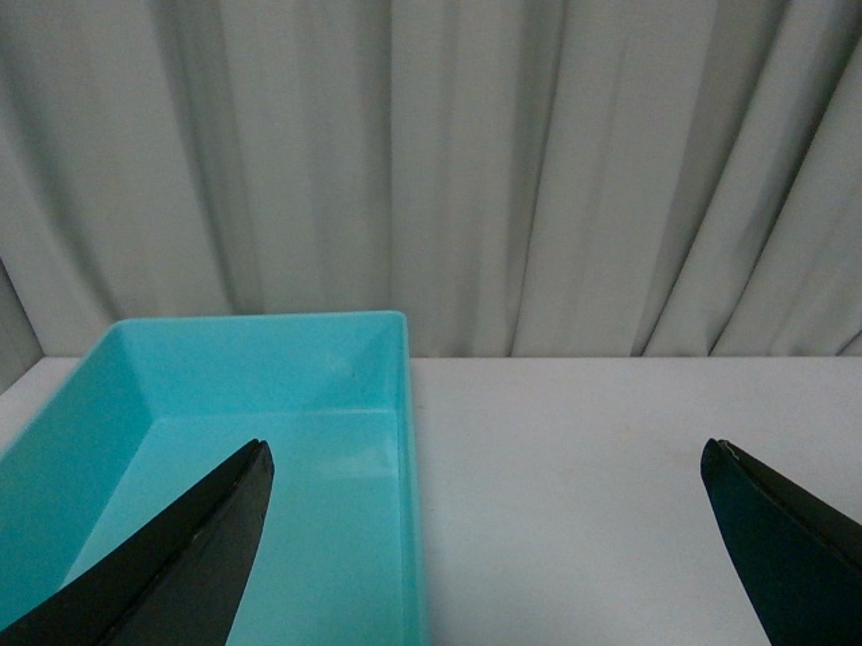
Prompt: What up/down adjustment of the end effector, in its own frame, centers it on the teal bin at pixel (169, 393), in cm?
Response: Down: 21.3 cm.

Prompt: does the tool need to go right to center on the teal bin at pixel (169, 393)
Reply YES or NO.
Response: NO.

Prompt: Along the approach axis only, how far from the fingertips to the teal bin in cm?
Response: 30.2 cm.

